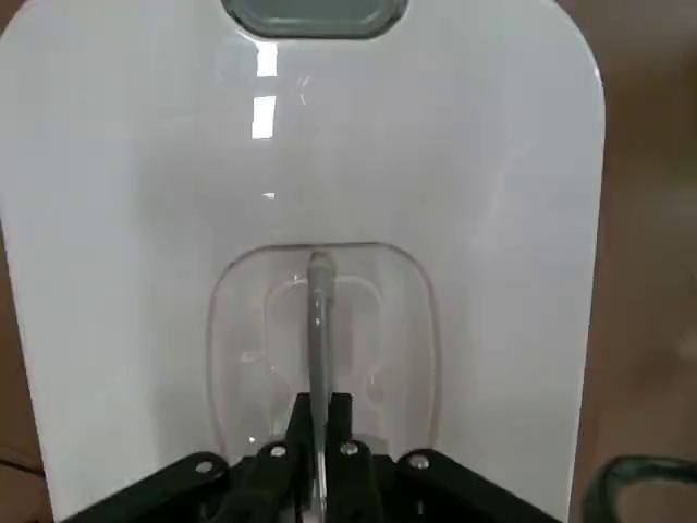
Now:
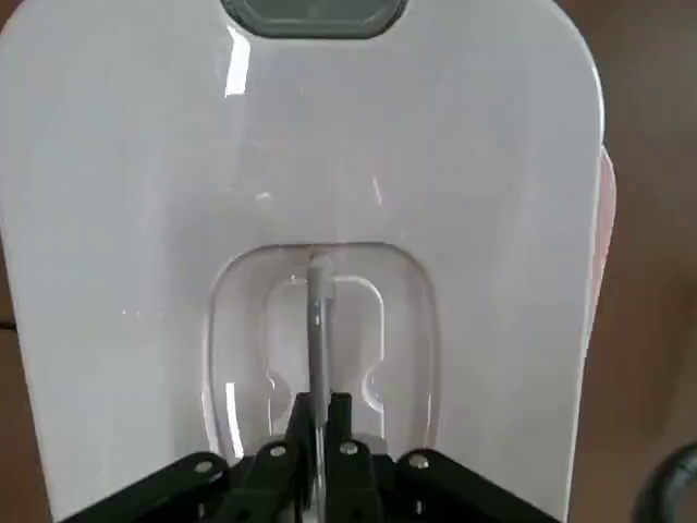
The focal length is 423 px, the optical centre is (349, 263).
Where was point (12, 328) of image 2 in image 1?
hidden
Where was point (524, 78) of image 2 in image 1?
hidden
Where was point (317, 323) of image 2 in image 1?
moved
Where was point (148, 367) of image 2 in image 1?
out of view
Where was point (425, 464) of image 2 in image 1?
on the gripper
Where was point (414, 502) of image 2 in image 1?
on the gripper
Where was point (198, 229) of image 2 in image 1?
out of view
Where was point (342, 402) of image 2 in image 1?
on the gripper
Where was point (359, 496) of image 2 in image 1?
on the gripper
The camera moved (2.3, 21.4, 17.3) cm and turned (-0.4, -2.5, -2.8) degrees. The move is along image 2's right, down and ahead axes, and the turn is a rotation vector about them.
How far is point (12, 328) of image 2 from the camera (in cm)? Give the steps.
In image 1: hidden, so can't triangulate
Estimated depth ≈ 34.7 cm
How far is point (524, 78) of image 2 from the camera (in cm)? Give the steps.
In image 1: hidden, so can't triangulate
Estimated depth ≈ 15.1 cm
